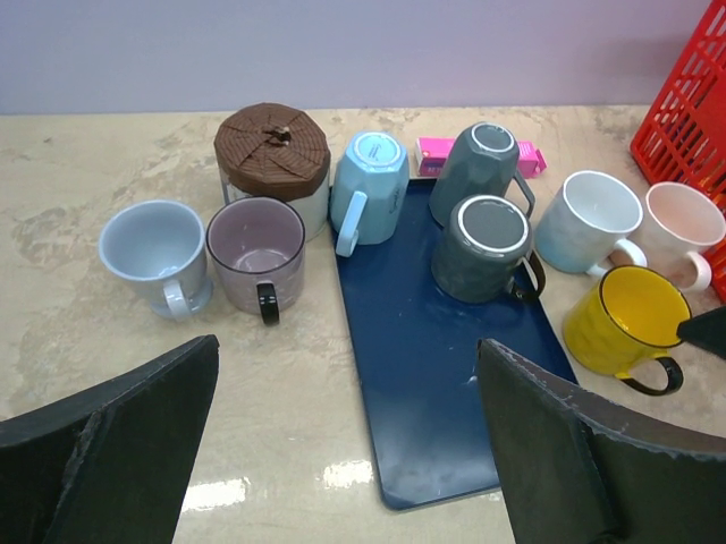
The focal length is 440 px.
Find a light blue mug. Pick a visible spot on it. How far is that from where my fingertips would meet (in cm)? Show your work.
Where the fingertips would meet: at (345, 348), depth ≈ 14.8 cm
Light blue mug: at (371, 175), depth ≈ 42.9 cm
Ahead = object depth − fingertip depth = 42.9 − 14.8 = 28.1 cm
Right of the fingertips ≈ 0.9 cm
Down from the fingertips ≈ -12.2 cm
Distance = √(ahead² + right² + down²) = √(28.1² + 0.9² + (-12.2)²) = 30.6 cm
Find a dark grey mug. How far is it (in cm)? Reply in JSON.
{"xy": [484, 243], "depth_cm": 42.3}
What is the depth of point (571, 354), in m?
0.47
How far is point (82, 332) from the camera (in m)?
0.42
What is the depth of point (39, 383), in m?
0.39
